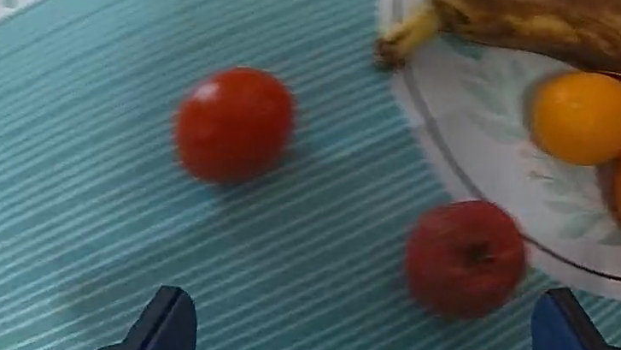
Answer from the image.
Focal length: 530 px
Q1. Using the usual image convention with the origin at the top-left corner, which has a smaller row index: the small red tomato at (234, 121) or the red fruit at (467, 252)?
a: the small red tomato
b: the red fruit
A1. a: the small red tomato

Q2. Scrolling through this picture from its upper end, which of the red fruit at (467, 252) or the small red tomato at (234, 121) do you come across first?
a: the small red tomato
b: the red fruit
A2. a: the small red tomato

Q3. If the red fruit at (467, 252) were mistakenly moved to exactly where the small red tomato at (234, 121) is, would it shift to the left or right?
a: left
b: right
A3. a: left

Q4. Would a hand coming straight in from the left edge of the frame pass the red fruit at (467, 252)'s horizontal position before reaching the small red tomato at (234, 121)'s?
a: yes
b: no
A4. b: no

